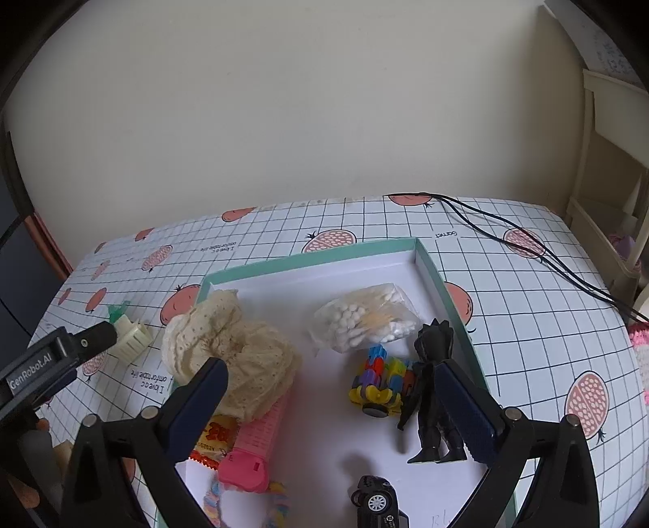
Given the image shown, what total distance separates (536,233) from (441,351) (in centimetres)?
26.7

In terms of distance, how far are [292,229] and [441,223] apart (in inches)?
7.96

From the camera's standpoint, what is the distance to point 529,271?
215mm

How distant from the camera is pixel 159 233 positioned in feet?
1.454

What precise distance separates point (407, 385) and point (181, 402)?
122mm

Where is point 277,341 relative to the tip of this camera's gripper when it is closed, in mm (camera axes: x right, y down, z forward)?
(-36, 0, 31)

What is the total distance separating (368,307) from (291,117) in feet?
1.142

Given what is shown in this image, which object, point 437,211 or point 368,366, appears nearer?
point 368,366

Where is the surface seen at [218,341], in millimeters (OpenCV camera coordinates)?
(-74, 36, 151)

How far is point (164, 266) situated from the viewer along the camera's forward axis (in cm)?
34.7

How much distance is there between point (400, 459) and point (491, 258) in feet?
0.745

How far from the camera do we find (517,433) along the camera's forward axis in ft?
0.161

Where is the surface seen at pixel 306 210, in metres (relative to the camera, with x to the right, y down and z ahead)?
(-0.036, -0.117, 0.369)

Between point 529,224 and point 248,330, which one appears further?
point 529,224

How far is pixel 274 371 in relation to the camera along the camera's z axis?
14.7 centimetres

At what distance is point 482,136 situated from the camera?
29.4 centimetres

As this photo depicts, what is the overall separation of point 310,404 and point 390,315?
3.44 inches

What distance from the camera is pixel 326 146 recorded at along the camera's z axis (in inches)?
14.31

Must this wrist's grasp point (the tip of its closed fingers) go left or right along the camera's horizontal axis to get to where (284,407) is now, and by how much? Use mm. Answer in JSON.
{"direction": "left", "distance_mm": 31}

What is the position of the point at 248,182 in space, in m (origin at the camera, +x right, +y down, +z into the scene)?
(-0.151, -0.195, 0.423)

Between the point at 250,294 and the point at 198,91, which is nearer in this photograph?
the point at 250,294

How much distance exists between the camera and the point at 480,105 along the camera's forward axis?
0.260 m

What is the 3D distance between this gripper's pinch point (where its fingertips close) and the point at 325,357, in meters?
0.069

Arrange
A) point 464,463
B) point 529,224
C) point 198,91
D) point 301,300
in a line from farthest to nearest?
point 198,91
point 529,224
point 301,300
point 464,463

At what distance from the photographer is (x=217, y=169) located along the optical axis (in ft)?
1.349

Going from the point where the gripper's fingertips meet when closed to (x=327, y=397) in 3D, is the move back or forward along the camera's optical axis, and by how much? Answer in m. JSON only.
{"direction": "forward", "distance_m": 0.042}

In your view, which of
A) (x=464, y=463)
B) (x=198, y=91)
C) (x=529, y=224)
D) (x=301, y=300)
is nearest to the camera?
(x=464, y=463)
